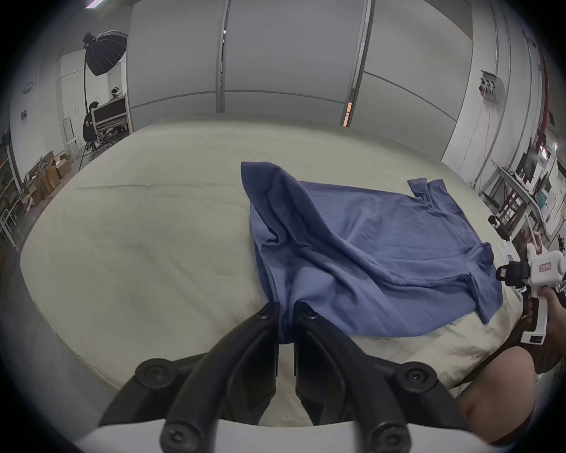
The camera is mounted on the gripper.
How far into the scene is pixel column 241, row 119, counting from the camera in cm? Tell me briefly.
Approximately 74.1 cm.
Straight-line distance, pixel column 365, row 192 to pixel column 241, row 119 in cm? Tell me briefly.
~69.5 cm
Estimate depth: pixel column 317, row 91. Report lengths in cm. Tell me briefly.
Roughly 106.0 cm.
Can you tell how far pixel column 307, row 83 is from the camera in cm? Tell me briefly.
Roughly 102.6 cm from the viewpoint.
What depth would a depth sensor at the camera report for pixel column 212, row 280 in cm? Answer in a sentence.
I'd say 21.1 cm.
